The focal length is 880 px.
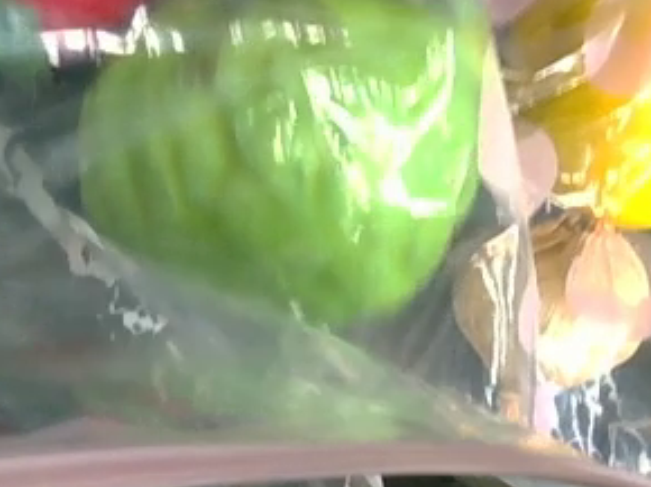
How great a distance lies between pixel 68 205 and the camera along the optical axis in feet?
0.57

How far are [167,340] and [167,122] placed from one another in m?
0.05

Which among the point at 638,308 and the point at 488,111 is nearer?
the point at 488,111

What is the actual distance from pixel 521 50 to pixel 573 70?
0.01m

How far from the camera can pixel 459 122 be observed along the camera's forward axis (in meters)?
0.18

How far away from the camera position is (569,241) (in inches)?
8.47

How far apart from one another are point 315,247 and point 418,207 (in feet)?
0.07

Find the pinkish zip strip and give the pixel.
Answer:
(39, 479)

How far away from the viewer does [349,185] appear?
0.16 metres

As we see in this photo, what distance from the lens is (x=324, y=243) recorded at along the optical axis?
0.17 meters

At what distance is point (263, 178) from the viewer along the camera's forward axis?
0.16 m

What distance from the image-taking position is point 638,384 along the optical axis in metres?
0.27

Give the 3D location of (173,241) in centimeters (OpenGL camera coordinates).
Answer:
(-2.9, 0.0, -16.9)

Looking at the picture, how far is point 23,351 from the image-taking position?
0.18 meters

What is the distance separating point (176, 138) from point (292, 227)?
1.06 inches

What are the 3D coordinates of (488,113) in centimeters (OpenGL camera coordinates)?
(3.2, 2.6, -18.7)

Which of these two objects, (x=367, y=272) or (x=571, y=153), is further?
(x=571, y=153)

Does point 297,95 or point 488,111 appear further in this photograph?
point 488,111
